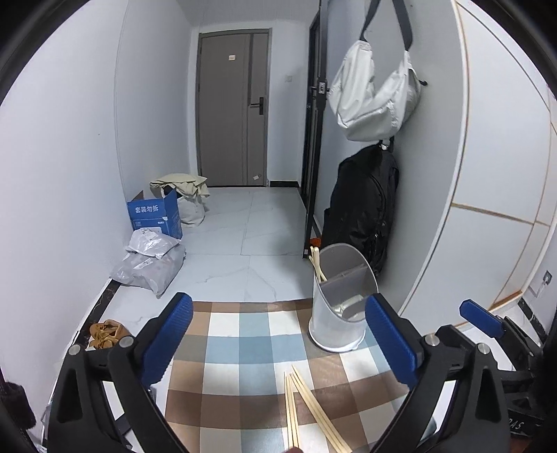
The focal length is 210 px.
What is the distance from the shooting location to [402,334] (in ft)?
0.23

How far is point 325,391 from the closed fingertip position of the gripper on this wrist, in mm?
283

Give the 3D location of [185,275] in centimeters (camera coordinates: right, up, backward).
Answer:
(-53.1, -21.5, -113.9)

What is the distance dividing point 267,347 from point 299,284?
77.1 cm

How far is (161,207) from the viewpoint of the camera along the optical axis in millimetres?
1155

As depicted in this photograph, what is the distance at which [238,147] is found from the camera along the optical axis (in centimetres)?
233.6

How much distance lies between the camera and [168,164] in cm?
172.1

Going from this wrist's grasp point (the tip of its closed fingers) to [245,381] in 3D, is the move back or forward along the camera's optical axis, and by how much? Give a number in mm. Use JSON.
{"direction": "forward", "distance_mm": 170}

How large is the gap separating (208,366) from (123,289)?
99.3 centimetres

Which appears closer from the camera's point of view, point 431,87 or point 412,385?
point 412,385

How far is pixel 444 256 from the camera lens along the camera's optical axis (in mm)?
430

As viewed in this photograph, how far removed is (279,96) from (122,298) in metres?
2.38

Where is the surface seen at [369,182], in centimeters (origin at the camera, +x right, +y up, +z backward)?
(23.6, 14.3, -51.0)

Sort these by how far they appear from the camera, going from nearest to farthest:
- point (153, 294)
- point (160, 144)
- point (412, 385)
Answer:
point (412, 385), point (153, 294), point (160, 144)

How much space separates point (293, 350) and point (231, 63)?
2663 mm

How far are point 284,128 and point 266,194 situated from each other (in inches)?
31.79

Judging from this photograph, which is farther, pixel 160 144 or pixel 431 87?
pixel 160 144

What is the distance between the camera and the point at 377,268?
0.60 metres

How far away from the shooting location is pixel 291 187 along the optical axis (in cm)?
258.9

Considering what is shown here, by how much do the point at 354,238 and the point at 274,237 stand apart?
39.43 inches

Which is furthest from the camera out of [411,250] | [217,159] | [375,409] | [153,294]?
[217,159]

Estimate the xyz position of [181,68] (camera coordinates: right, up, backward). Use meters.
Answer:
(-1.009, 1.752, -1.538)

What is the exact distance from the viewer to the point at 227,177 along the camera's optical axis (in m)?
2.51

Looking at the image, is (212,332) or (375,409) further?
(212,332)

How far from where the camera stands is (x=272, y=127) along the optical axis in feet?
7.32

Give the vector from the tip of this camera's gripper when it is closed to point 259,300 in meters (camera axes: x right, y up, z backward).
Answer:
(-0.090, -0.275, -0.888)

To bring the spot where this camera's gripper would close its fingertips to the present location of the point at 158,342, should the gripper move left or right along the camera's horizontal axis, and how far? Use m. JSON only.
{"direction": "left", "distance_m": 0.048}
